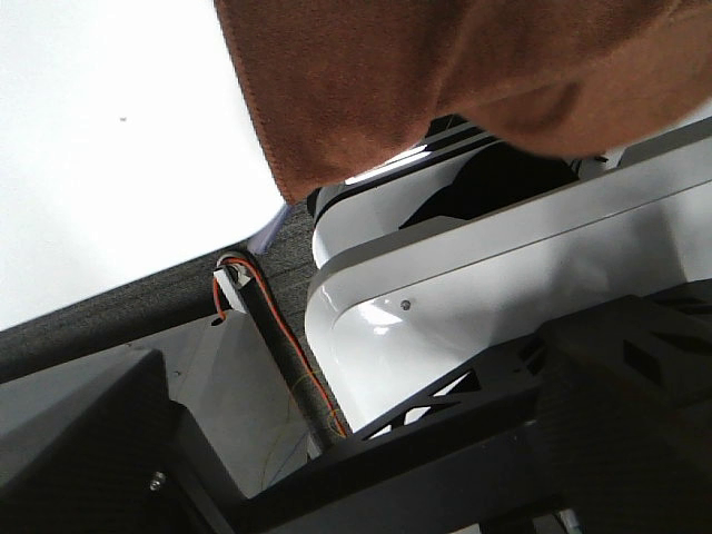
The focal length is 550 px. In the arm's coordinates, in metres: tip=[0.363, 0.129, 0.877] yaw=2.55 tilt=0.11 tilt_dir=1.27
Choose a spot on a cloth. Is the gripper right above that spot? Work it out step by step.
Cloth: at (423, 78)
Going straight down, the gripper lands at: (339, 166)
Error right in the image ≈ 0.035 m
Error up in the image ≈ 0.040 m
Image right, in the arm's axes = (cos(yaw), sin(yaw)) = (cos(2.55), sin(2.55)) = (-0.830, 0.558)
Image up, in the arm's axes = (-sin(yaw), cos(yaw)) = (-0.558, -0.830)
Move = error right × image right + error up × image up = 0.035 × (-0.830, 0.558) + 0.040 × (-0.558, -0.830) = (-0.051, -0.014) m
Target = tip + move = (0.363, 0.129) + (-0.051, -0.014) = (0.312, 0.115) m
Length of the move = √((-0.051)² + (-0.014)²) = 0.053 m
Lined up (within 0.02 m)? 0.053 ≥ 0.02, so no
